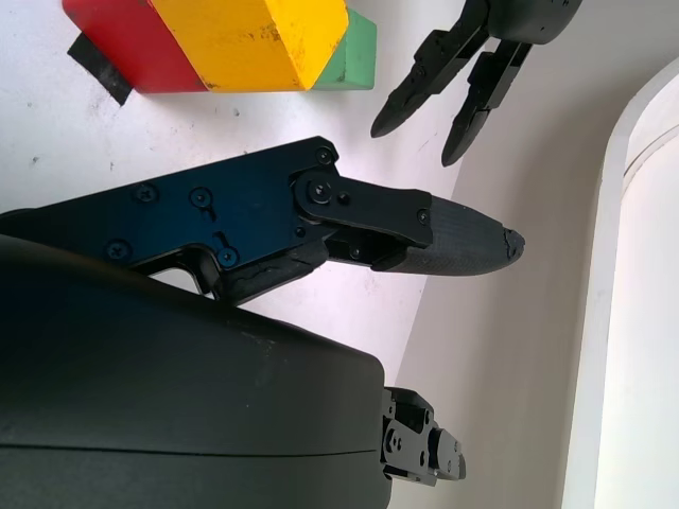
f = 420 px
Checking: how far is the point at (124, 178) from my camera right now? A rough figure will do. Use a full sentence. Answer: In this image, the depth of the point at (124, 178) is roughly 20 cm.
Pick the farther one: the point at (556, 432) or the point at (445, 327). Use a full sentence. Answer: As for the point at (556, 432) and the point at (445, 327), the farther away is the point at (445, 327).
distance camera the point at (636, 87)
A rough figure will do. Use a full sentence. Answer: The picture puts the point at (636, 87) at a depth of 100 cm.
closest to cam between the point at (659, 245) and the point at (365, 310)? Use a full sentence. Answer: Of the two, the point at (659, 245) and the point at (365, 310), the one nearest the camera is the point at (365, 310).
